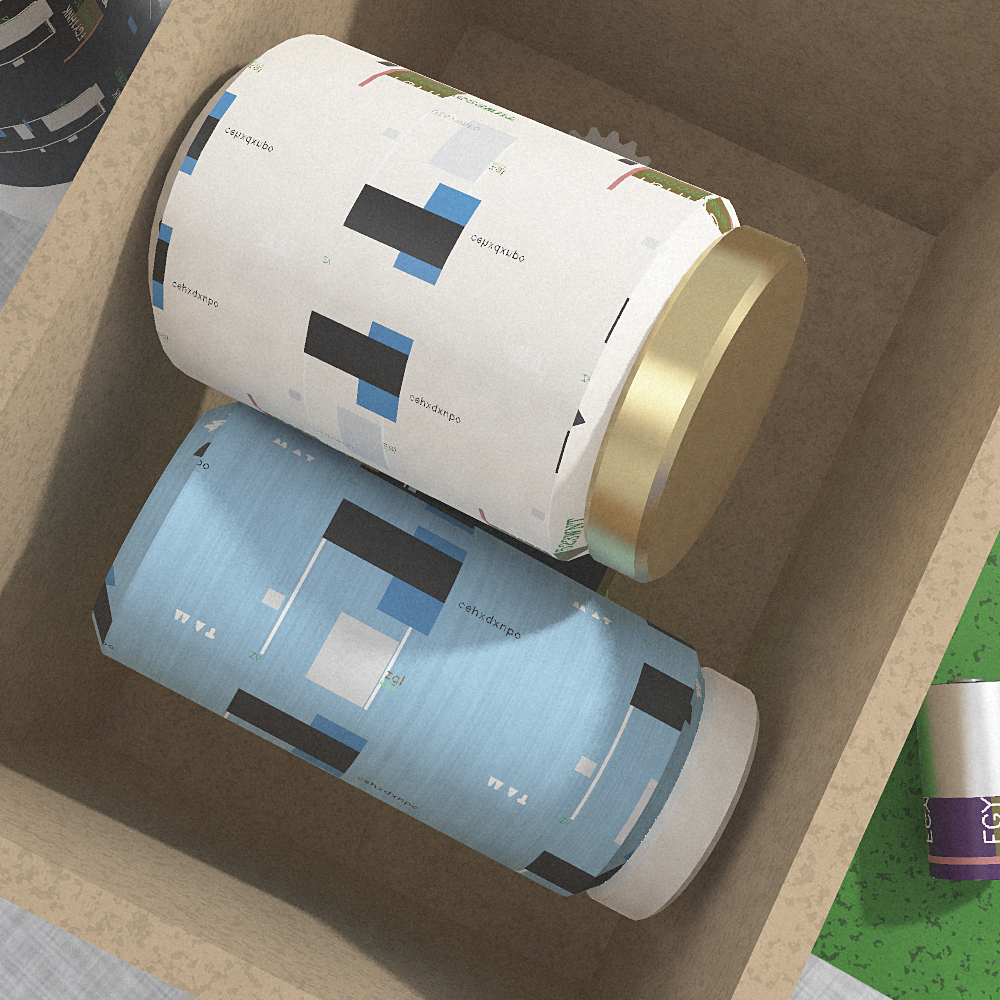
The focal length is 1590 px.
So how far away from us is the battery seen at (961,778) in this picture? In millimeters, please.
Answer:
~495 millimeters
Tell me the distance between the camera and the jar seen at (472,302). In millimeters, please.
Answer:
~312 millimeters
how far away is the surface at (750,198) from the camera in this shot
In millimeters, please.
Answer:
~552 millimeters
Is the surface at (867,882) located more distant from the camera compared to the surface at (391,562)? (Y/N)
Answer:
Y
